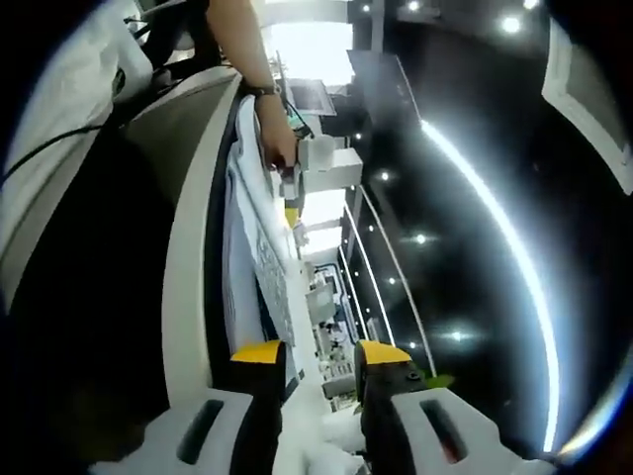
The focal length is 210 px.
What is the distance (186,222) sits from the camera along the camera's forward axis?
9.7 cm

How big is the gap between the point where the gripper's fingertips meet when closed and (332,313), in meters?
2.159

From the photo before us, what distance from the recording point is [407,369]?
0.072 metres

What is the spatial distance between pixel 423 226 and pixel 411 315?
6.660 feet

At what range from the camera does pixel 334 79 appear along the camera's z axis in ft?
11.610

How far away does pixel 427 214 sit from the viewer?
308.9 centimetres

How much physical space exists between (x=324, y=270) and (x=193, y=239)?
594.8 cm

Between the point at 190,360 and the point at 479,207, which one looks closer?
the point at 190,360

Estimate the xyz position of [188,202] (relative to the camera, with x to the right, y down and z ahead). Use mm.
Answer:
(-79, -26, 105)

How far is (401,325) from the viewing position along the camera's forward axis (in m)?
4.555

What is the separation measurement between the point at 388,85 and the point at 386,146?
306.5cm

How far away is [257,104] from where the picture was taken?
12.35 inches

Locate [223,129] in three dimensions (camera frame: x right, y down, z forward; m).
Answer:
(-0.085, -0.102, 0.148)

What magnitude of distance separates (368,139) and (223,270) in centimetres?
484.8

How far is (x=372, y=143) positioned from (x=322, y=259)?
11.171 feet

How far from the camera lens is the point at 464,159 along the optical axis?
1.676 metres

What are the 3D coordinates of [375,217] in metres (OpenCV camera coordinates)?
(1.301, -0.663, 4.769)

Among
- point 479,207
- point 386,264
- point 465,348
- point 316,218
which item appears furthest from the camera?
point 316,218

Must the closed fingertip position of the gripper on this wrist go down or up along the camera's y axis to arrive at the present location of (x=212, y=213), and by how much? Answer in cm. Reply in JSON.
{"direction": "up", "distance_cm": 7.4}

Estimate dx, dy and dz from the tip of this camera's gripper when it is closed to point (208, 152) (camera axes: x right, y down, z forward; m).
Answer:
(-0.096, -0.125, 0.002)

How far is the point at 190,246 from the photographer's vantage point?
0.296 feet

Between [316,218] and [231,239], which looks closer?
[231,239]

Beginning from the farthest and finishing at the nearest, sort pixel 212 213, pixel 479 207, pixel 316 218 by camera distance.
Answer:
1. pixel 316 218
2. pixel 479 207
3. pixel 212 213

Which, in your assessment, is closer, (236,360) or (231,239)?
(236,360)

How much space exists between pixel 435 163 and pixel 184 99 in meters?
3.165

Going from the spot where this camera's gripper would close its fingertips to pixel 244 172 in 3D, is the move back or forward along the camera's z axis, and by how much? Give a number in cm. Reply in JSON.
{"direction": "forward", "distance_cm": 4.5}

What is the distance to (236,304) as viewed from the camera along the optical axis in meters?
0.107
